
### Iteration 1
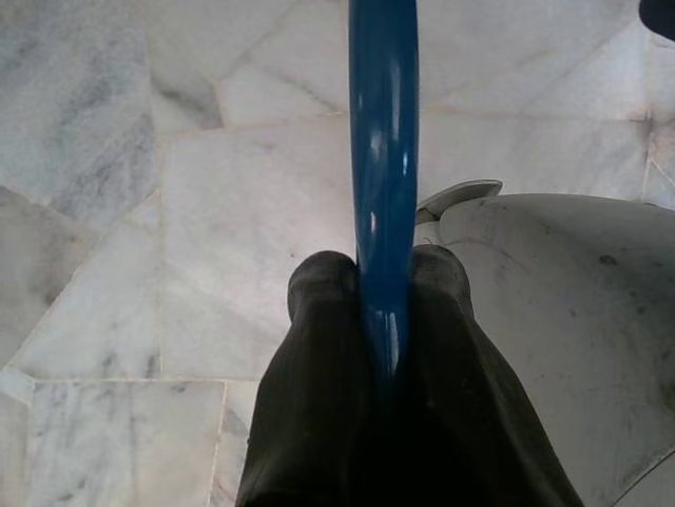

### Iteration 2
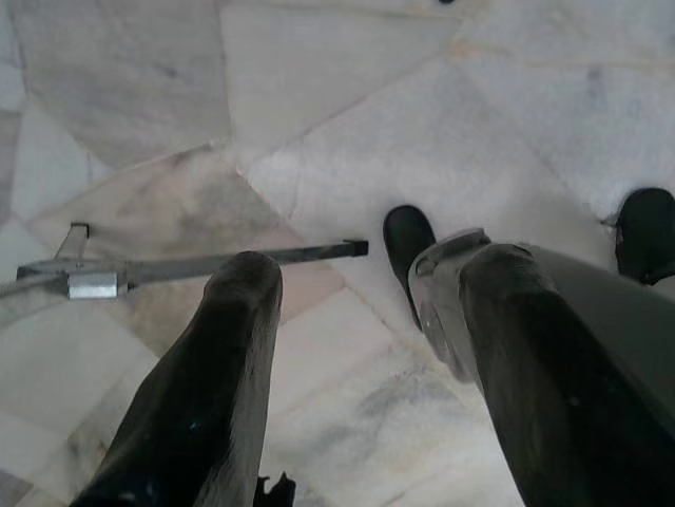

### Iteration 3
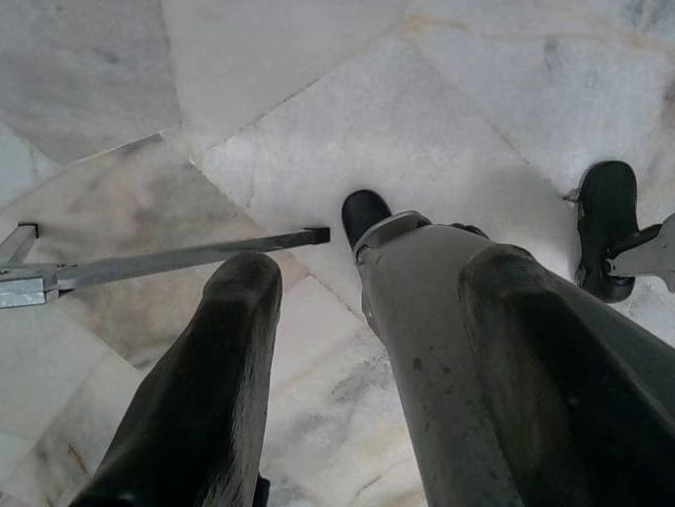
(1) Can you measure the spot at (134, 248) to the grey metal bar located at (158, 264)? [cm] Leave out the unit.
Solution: 24.1
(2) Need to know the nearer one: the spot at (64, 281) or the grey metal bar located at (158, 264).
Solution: spot at (64, 281)
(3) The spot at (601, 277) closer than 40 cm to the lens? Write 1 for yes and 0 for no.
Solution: 0
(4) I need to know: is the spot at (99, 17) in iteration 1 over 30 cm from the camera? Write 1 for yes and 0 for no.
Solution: 1
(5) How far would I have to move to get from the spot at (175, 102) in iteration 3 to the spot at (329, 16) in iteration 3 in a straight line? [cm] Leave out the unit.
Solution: 23.6
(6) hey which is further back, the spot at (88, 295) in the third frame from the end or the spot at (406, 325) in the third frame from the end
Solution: spot at (88, 295) in the third frame from the end
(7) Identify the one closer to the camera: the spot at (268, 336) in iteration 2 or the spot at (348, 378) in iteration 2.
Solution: spot at (268, 336) in iteration 2
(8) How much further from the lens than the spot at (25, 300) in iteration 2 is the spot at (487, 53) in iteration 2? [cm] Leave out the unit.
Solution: 28.7
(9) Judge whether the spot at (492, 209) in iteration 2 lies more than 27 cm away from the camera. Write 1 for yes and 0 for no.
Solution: 1
